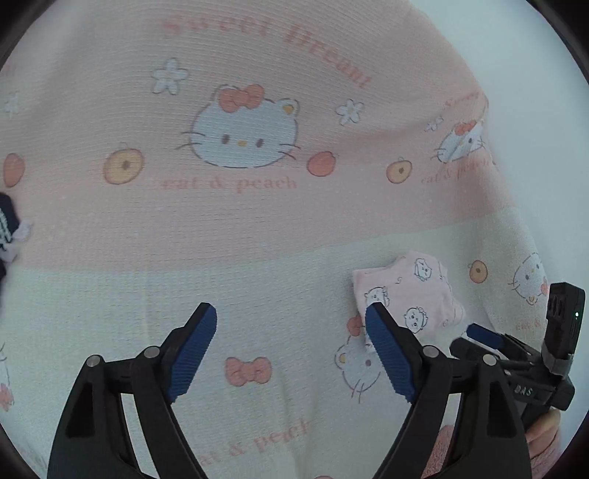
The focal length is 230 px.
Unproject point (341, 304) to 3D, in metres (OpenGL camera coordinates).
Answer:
(0.079, -0.092, -0.338)

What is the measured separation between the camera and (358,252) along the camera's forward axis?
1.263 ft

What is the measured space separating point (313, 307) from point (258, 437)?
20.7 cm

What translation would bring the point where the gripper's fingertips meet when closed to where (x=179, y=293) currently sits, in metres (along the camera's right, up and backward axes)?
(-0.138, -0.026, -0.125)

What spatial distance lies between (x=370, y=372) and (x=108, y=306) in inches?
15.40

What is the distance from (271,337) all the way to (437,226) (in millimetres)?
476

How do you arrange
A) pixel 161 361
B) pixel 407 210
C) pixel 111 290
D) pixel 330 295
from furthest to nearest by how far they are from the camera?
pixel 407 210, pixel 330 295, pixel 111 290, pixel 161 361

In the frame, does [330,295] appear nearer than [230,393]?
No

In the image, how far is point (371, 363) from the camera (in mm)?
314

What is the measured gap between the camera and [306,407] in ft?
0.84

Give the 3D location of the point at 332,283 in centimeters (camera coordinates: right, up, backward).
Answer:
(6.5, -6.0, -34.6)

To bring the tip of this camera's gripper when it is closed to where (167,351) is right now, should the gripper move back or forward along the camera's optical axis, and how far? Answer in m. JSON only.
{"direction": "back", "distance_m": 0.057}

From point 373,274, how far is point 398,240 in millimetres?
148

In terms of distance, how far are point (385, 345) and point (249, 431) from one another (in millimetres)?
249

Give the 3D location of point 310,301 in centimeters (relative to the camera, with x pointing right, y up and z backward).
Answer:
(3.0, -8.2, -32.6)

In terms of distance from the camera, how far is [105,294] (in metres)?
0.21

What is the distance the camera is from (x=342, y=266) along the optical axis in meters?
0.36

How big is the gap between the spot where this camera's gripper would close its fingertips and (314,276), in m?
0.21

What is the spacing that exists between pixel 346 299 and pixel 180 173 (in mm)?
312

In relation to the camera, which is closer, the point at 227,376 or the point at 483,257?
the point at 227,376

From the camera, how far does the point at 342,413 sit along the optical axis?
266 mm

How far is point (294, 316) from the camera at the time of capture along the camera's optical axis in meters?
0.31

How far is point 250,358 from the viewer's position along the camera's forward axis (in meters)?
0.26

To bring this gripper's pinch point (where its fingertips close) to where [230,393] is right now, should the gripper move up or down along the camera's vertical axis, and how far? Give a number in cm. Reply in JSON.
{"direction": "down", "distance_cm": 15.0}

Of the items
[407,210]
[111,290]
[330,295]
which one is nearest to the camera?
[111,290]

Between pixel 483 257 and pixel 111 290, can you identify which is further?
pixel 483 257

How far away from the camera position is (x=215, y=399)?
222 millimetres
